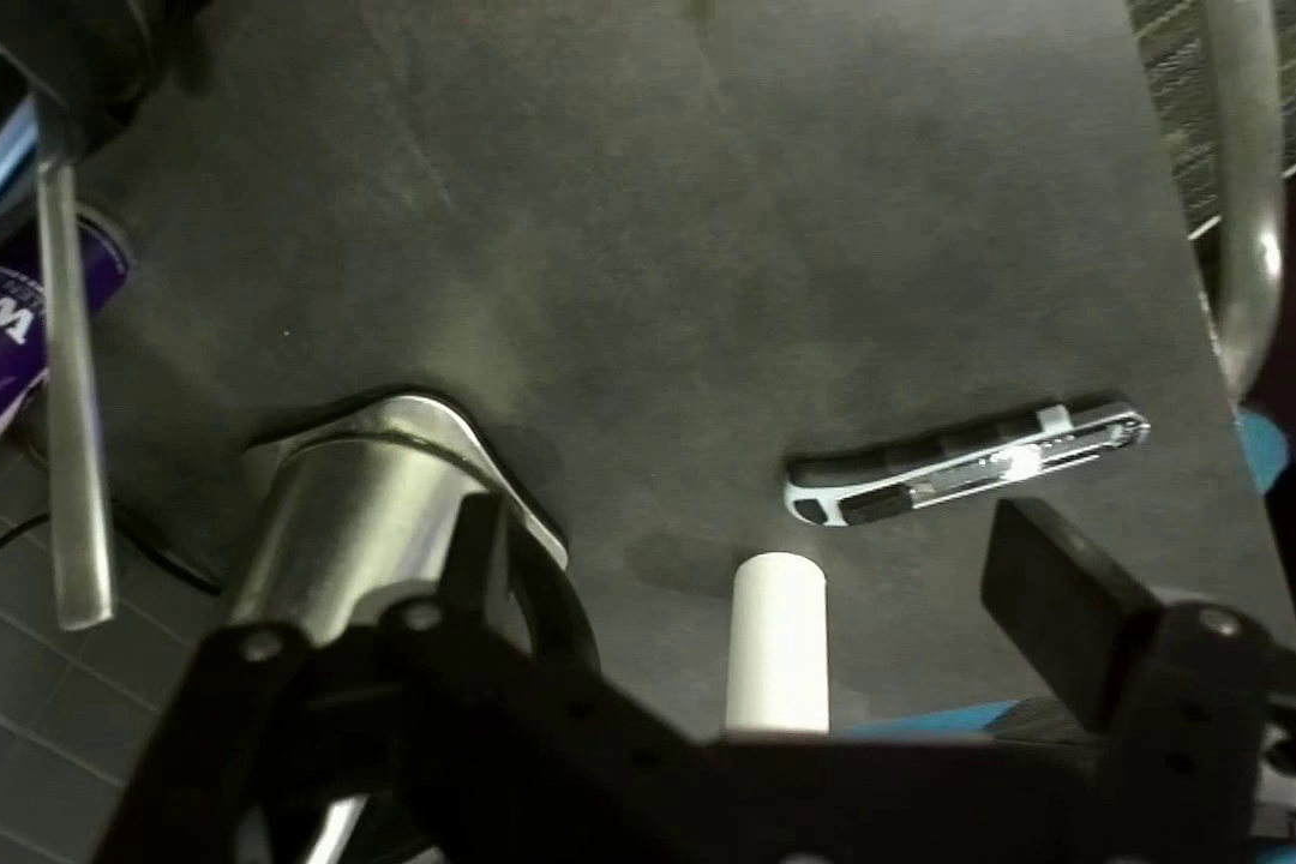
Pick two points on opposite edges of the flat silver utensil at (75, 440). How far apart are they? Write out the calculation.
Real span: about 12.1 cm
Endpoints: (58, 140), (86, 627)
Apparent span = sqrt((86 - 58)^2 + (627 - 140)^2) = 488 px
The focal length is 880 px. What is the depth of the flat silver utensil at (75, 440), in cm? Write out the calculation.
Distance = focal length * real span / apparent span = 880 * 12.1 / 488 = 21.8 cm
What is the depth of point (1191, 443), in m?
0.414
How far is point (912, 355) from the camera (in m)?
0.404
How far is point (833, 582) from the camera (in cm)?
52.4
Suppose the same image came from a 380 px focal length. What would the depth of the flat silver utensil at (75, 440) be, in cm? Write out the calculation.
Distance = focal length * real span / apparent span = 380 * 12.1 / 488 = 9.4 cm
